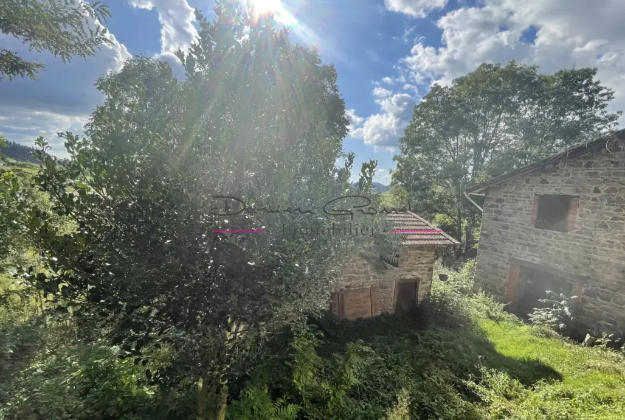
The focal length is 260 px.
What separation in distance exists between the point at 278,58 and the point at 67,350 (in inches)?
218

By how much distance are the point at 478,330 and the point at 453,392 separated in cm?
329

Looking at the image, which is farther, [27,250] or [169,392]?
[27,250]

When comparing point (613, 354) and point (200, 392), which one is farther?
point (613, 354)

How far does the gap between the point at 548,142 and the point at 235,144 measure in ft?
72.3

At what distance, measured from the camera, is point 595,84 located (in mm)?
15815

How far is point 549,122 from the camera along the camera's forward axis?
55.4ft

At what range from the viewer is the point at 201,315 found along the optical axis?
2496 mm

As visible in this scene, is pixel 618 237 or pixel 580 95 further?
pixel 580 95

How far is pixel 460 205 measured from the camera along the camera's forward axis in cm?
1849

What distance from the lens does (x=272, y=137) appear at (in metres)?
2.68

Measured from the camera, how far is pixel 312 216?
9.05 ft

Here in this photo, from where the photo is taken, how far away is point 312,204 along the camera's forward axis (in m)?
2.78

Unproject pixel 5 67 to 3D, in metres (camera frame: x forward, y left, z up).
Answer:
(5.57, 6.01, 2.79)

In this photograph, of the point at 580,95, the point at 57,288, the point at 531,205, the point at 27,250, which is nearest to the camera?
the point at 57,288

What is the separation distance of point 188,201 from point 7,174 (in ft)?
13.7

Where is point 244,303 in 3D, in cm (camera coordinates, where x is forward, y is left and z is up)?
(258, 65, -91)

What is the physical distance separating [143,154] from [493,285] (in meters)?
11.6

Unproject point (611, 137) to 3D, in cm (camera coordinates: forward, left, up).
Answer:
(680, -814, 197)

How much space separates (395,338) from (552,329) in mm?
5288

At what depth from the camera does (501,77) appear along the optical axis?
16637 millimetres

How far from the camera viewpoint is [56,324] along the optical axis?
5097 millimetres

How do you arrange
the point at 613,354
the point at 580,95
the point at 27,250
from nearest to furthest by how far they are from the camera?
the point at 27,250, the point at 613,354, the point at 580,95
